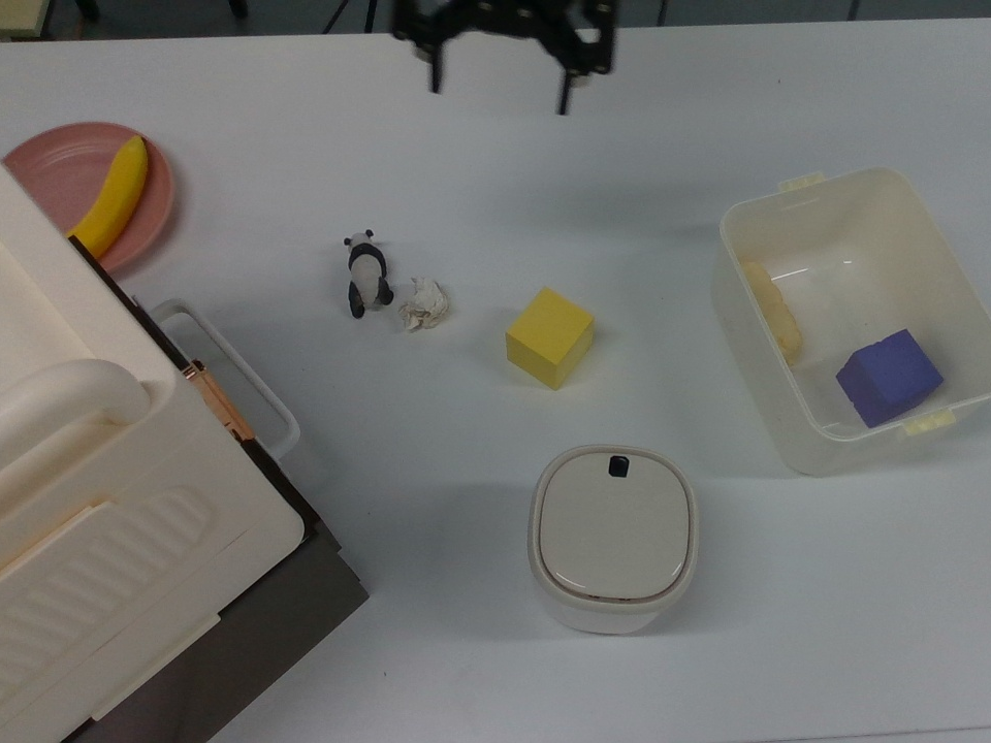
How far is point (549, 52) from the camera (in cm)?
60.7
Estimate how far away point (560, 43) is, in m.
0.603
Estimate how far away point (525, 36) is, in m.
0.606
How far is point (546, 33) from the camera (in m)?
0.594
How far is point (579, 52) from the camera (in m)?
0.626
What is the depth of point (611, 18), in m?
0.585
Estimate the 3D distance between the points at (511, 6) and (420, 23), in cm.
7.0
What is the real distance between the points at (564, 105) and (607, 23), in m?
0.078
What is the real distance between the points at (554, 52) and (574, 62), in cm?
1.8
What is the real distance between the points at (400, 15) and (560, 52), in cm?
10.7
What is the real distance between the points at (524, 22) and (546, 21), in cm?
1.6
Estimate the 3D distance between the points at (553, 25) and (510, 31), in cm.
3.3
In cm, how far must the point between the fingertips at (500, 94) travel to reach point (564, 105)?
4.9
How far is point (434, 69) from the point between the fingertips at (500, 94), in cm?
5.2
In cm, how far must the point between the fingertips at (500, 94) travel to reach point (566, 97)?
5.2
